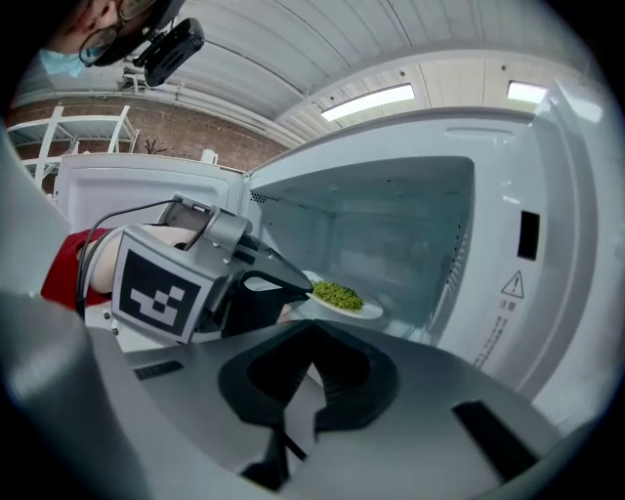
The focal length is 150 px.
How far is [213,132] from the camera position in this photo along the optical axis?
165.2cm

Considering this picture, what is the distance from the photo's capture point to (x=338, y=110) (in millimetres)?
1394

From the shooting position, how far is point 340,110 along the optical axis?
4.544ft

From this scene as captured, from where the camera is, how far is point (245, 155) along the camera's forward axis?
6.967 feet

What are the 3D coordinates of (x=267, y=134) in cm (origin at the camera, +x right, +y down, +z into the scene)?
(-79.2, -196.6, 214.5)

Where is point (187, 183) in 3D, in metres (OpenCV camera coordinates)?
(-0.181, -0.092, 0.166)

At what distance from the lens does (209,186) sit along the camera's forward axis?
0.189 meters

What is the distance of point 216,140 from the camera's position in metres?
1.726

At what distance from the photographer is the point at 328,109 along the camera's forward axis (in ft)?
4.664

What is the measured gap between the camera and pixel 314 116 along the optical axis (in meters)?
1.964

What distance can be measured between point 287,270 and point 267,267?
2.4 cm

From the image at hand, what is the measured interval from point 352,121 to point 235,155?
1.985 meters

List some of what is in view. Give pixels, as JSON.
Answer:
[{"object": "plate", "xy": [364, 311]}, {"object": "warning label", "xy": [514, 287]}]
